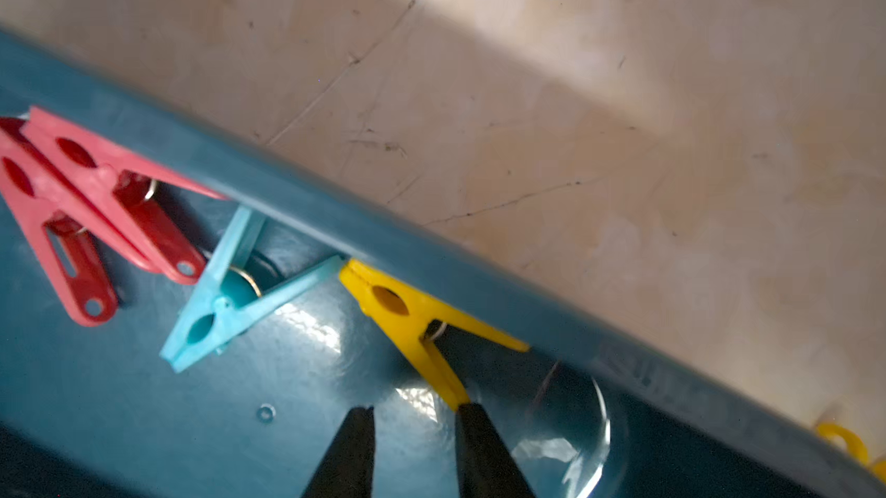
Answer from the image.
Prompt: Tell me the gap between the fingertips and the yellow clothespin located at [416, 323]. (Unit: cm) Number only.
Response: 2.8

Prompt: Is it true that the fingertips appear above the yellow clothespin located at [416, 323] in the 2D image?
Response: no

